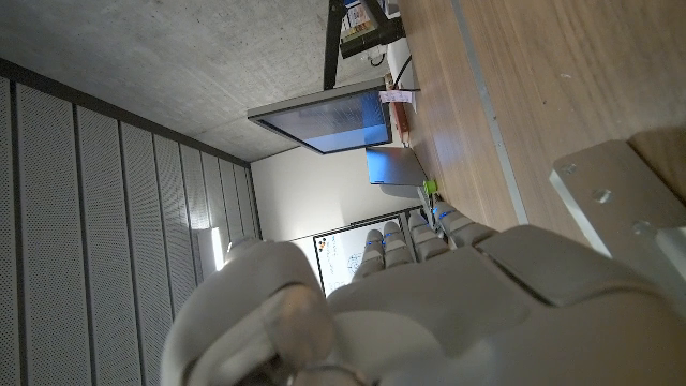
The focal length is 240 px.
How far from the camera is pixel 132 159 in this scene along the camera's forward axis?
1.41m

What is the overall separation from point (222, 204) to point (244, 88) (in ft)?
3.11

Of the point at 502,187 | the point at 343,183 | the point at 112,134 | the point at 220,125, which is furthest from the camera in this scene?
the point at 343,183

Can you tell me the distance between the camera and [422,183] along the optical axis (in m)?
0.92

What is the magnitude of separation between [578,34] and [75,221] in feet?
5.48

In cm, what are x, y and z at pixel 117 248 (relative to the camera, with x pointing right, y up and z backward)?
(-116.2, -20.4, -121.7)

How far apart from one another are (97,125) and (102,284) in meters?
0.78

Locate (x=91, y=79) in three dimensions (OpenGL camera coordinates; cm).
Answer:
(-127.9, 58.2, -120.4)

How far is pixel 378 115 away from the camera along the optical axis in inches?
28.95

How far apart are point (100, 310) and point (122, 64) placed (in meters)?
1.08

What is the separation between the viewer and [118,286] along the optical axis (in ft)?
3.86

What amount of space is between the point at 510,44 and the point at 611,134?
0.11m

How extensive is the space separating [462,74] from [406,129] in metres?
0.90

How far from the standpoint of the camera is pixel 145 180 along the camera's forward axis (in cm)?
145.5

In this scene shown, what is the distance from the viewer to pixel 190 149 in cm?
184.9

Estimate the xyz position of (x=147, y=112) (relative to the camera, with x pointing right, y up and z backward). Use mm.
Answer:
(-1247, 541, -1505)

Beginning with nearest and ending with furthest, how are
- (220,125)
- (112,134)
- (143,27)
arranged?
(143,27) < (112,134) < (220,125)

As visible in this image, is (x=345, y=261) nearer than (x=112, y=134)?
No

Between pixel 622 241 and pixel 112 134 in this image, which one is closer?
pixel 622 241

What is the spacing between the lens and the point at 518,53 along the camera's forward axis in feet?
0.60

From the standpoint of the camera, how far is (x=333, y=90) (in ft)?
1.90

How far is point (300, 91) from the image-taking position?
166.5cm

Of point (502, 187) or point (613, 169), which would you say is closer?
point (613, 169)
